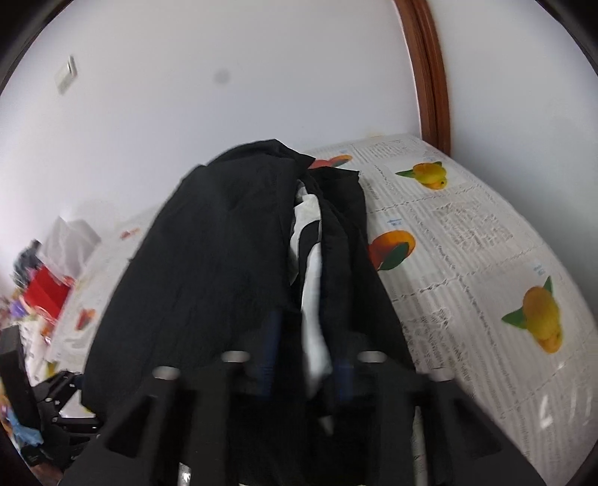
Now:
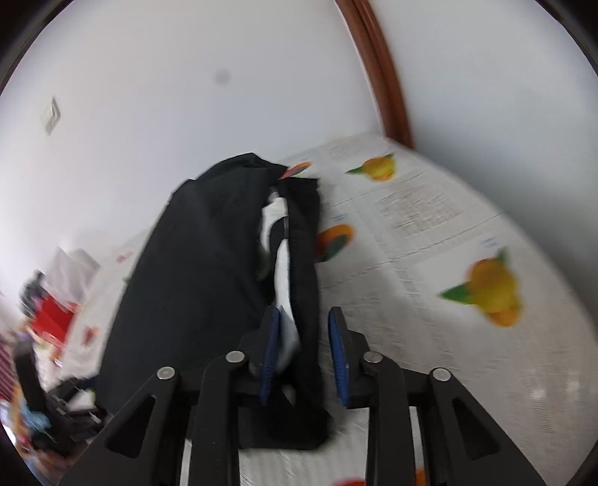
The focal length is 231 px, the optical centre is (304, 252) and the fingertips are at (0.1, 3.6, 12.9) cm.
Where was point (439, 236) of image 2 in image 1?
[497, 257]
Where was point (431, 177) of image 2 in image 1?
[481, 193]
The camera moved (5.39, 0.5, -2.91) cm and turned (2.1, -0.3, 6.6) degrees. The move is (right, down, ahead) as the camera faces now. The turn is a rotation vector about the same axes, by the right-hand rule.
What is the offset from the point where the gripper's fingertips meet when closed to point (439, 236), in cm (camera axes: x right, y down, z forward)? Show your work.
In image 1: (497, 257)
Lens distortion: too large to triangulate
Estimated depth ≈ 18.5 cm
Right of the camera ≈ 12.4 cm
Down from the camera ≈ -1.5 cm
From the fingertips = (right, down, depth) - fingertips = (12.4, -1.5, 18.5) - (0.1, 3.6, 12.9) = (12.3, -5.1, 5.6) cm
If I closed now, would that point be between the fingertips? no
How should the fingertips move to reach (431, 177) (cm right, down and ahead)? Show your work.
In image 1: (481, 193)
Lens distortion: too large to triangulate
Estimated depth ≈ 25.6 cm
Right of the camera ≈ 16.4 cm
Down from the camera ≈ -9.9 cm
From the fingertips = (right, down, depth) - fingertips = (16.4, -9.9, 25.6) - (0.1, 3.6, 12.9) = (16.3, -13.5, 12.7) cm
If I closed now, would that point be between the fingertips? no
